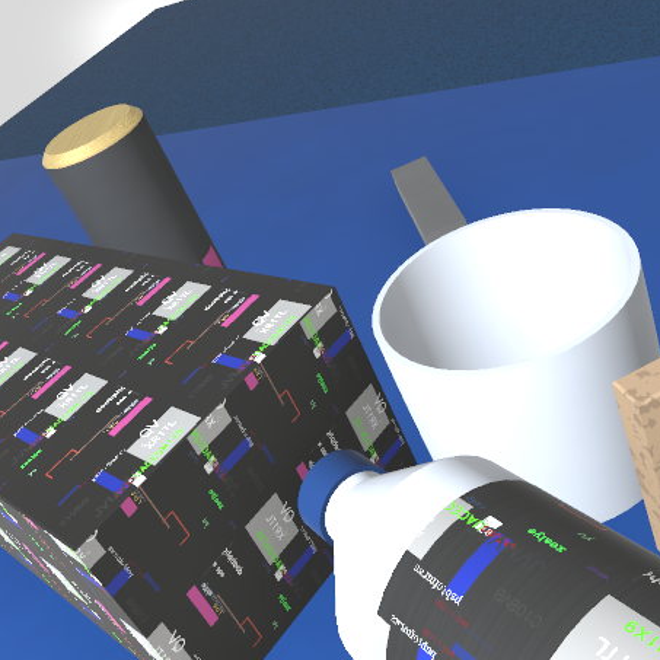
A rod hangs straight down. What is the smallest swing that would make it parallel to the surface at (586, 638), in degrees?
86 deg
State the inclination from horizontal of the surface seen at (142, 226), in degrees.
90 deg
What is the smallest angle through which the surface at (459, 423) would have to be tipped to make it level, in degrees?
89 deg
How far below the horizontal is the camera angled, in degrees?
33 deg
